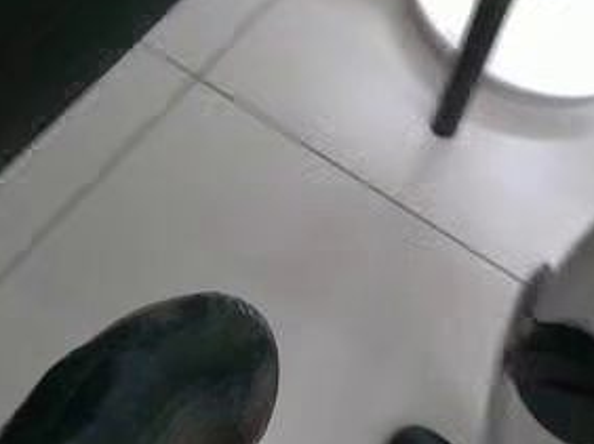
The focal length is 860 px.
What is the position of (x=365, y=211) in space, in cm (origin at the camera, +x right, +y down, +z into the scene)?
(7.1, -1.0, 87.3)

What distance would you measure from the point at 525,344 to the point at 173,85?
0.579 m

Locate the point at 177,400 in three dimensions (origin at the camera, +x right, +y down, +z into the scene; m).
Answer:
(-0.010, 0.016, 0.078)

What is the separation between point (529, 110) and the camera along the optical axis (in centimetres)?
94.2

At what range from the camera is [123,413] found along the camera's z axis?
72 mm

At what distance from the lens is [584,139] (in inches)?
36.61

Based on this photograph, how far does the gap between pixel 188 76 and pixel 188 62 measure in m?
0.020

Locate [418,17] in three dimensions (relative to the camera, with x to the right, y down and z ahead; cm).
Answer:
(13.9, -23.0, 97.5)

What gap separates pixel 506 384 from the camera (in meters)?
0.456

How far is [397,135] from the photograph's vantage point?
0.914 meters

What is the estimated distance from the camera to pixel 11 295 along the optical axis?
2.568 ft

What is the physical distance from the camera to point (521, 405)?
44.5 cm

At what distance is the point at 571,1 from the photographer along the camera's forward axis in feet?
3.296

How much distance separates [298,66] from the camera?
0.946 m
